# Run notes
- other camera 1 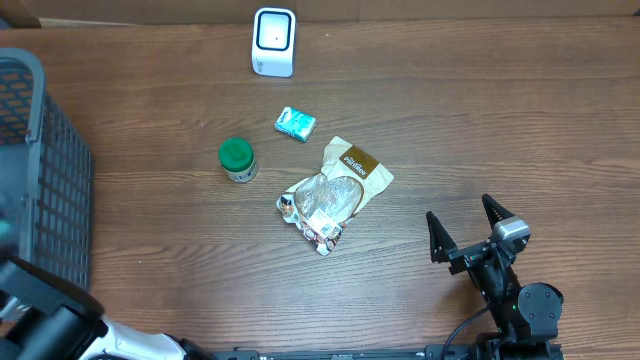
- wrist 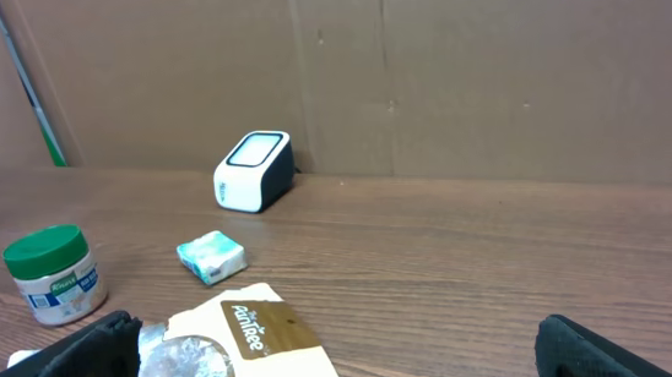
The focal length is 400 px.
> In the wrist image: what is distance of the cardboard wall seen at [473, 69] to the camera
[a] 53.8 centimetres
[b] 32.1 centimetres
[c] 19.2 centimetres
a
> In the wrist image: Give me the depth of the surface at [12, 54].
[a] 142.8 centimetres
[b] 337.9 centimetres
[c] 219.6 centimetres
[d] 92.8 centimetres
d
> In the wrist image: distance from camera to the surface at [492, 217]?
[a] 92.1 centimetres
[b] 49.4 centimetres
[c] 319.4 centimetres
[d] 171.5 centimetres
b
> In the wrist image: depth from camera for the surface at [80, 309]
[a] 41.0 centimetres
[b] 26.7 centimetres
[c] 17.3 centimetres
a
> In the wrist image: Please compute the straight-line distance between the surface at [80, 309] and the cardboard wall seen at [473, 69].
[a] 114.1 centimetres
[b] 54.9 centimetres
b
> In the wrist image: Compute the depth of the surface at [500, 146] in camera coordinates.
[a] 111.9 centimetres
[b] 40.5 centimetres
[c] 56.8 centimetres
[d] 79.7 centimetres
c
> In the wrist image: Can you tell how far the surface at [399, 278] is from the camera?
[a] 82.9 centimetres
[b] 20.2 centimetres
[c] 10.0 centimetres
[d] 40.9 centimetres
d
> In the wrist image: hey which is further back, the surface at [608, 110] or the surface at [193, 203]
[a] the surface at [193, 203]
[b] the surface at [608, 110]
a
